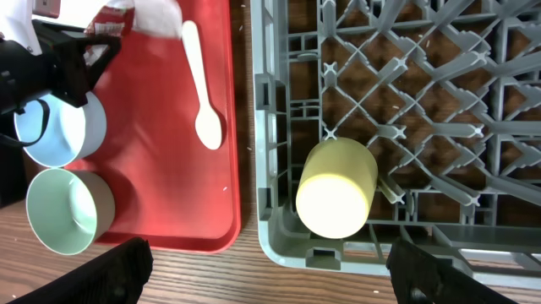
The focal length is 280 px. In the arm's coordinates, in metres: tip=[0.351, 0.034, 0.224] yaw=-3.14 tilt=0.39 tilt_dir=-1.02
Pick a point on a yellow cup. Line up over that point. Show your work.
Yellow cup: at (336, 186)
Spot straight below the gripper: (302, 179)
Offset right in the image ≈ 0.027 m
Offset up in the image ≈ -0.002 m
Image right, in the arm's axes = (cos(yaw), sin(yaw)) = (cos(-3.14), sin(-3.14)) = (-1.000, -0.002)
Image up, in the arm's axes = (-sin(yaw), cos(yaw)) = (0.002, -1.000)
Move = offset right · image right + offset up · image up = 0.027 · (-1.000, -0.002) + (-0.002) · (0.002, -1.000) = (-0.027, 0.002) m
Goal = tip + move = (0.351, 0.034) + (-0.027, 0.002) = (0.324, 0.036) m
Distance to move = √((-0.027)² + 0.002²) = 0.027 m
Lined up already (within 0.02 m)? 0.027 ≥ 0.02, so no
